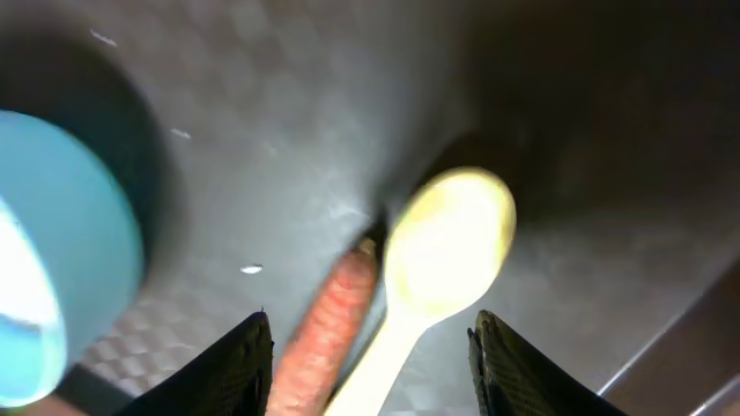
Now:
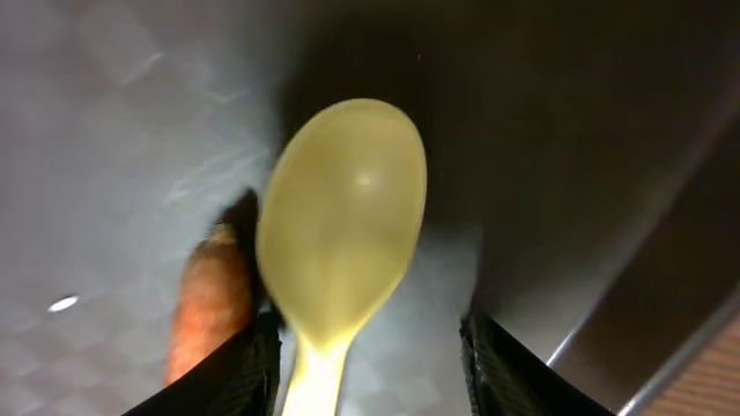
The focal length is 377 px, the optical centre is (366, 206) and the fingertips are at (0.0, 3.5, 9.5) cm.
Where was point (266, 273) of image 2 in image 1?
[387, 276]
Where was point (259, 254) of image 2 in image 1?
[386, 262]
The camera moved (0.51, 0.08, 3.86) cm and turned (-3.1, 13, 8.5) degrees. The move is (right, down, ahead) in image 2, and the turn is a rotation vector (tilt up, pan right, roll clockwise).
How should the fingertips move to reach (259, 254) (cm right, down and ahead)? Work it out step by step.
In image 1: (386, 262)
Lens distortion: small
Without the rotation = (386, 262) rotated by (3.1, -13, -8.5) degrees = (307, 245)
Parallax in x = 307 - 259 = 48 px
Pixels from centre = 307 - 366 = -59 px
Depth = (focal length · move right - pixels from centre · move ahead) / parallax = (377 · 0.51 - (-59) · 3.86) / 48 = (192.27 - (-227.74)) / 48 = 420.01 / 48 = 8.8 cm
Right of the camera = (x - centre x) · depth / focal length = (259 - 366) · 8.8 / 377 = -2.5 cm
Down from the camera = (y - centre y) · depth / focal length = (254 - 206) · 8.8 / 377 = 1.1 cm
Offset = (right, down, depth) - fingertips = (-2.5, 1.1, 8.8) - (0.0, 3.5, 9.5) = (-2.5, -2.4, -0.7) cm
Would the fingertips close on that exact spot? no
